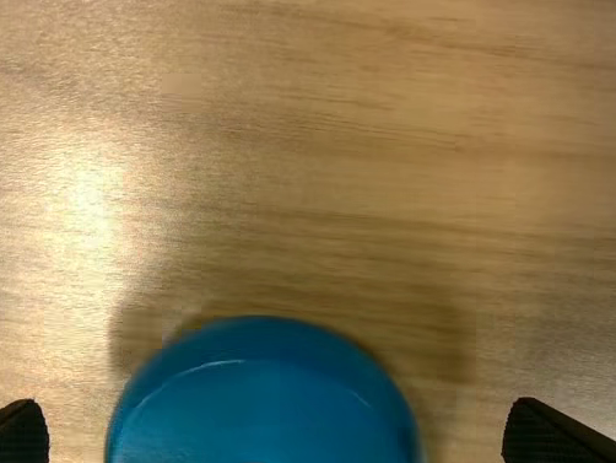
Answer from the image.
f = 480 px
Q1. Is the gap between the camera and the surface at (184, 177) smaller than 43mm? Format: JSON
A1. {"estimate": false}

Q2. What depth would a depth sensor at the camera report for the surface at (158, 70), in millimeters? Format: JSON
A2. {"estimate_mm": 94}

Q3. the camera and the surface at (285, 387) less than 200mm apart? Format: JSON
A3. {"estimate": true}

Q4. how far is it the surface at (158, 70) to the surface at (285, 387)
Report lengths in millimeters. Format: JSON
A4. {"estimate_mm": 67}

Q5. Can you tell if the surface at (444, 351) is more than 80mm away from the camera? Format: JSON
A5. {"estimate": true}

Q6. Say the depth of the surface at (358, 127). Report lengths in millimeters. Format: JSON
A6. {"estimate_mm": 96}

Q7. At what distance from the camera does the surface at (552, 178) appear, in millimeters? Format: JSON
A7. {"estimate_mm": 98}

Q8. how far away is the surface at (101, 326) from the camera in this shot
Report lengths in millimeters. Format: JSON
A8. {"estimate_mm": 107}

